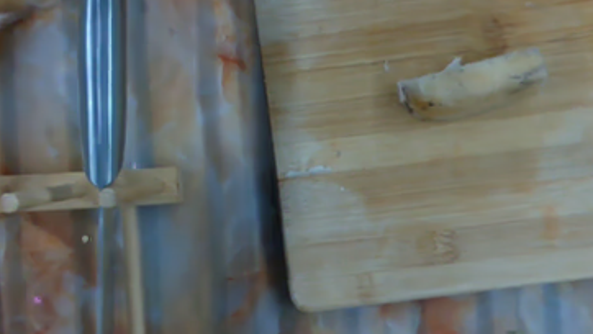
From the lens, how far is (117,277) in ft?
1.498

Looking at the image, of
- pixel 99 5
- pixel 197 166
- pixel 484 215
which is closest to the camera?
pixel 99 5

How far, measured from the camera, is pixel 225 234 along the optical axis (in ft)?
1.490

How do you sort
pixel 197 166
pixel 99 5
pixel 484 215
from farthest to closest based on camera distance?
pixel 197 166 → pixel 484 215 → pixel 99 5

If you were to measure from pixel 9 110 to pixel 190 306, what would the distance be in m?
0.162

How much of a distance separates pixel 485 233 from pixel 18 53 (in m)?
0.300

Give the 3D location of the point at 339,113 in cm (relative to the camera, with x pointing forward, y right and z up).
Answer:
(43.1, 2.5, 3.1)

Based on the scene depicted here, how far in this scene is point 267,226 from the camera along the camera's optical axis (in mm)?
452

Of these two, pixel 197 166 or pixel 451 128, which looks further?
pixel 197 166

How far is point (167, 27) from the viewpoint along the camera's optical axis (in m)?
0.455

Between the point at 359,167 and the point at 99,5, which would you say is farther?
the point at 359,167

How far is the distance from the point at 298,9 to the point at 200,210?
5.31 inches

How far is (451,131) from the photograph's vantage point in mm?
427

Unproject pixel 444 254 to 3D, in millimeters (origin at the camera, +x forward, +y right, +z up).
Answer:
(429, 87, -51)

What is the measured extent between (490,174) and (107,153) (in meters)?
0.214

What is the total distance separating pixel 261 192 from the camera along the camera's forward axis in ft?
1.484

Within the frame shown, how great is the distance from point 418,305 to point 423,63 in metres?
0.146

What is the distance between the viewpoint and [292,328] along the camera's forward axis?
0.452 m

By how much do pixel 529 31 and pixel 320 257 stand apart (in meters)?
0.180

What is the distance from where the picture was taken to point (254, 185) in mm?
453

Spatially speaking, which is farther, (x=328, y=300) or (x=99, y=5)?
(x=328, y=300)

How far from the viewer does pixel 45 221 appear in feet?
1.510

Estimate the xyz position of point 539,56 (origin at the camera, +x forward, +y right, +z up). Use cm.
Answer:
(39.8, 13.3, 6.1)
